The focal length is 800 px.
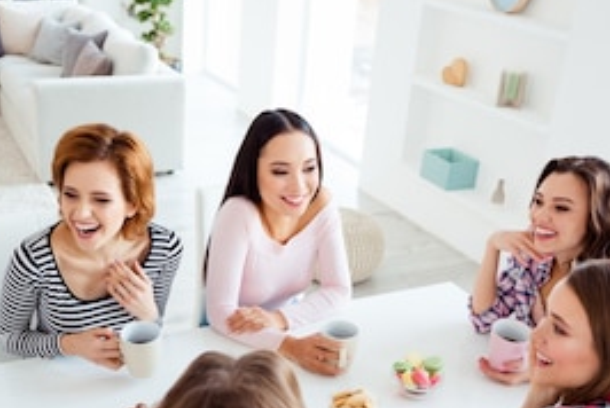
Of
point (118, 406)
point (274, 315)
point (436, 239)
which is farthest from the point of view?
point (436, 239)

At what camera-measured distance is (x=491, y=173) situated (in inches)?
157

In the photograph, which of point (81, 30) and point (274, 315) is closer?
point (274, 315)

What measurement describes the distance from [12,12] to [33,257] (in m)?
4.64

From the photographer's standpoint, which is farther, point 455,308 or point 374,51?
point 374,51

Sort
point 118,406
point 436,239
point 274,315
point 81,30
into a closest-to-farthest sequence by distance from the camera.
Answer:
point 118,406, point 274,315, point 436,239, point 81,30

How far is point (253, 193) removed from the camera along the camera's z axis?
191cm

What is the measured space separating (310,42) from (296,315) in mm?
3946

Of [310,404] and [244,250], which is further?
[244,250]

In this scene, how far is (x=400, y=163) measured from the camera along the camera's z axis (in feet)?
14.5

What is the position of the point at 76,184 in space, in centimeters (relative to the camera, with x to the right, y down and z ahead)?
(-44, -4, 155)

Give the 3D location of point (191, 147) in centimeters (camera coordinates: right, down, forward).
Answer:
(-76, -37, 536)

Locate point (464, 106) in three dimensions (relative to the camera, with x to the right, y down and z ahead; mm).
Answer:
(802, -484, 4131)

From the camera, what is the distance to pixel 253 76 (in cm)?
598

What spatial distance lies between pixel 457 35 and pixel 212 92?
10.2 feet

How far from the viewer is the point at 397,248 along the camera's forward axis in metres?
3.99

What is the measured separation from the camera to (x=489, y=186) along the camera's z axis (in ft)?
13.2

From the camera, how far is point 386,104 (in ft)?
14.7

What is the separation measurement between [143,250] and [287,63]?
4152 millimetres

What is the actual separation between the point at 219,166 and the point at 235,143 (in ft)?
1.81

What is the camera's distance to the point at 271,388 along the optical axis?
0.82 m

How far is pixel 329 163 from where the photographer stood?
5.29 metres

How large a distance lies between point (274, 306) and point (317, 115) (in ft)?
12.5
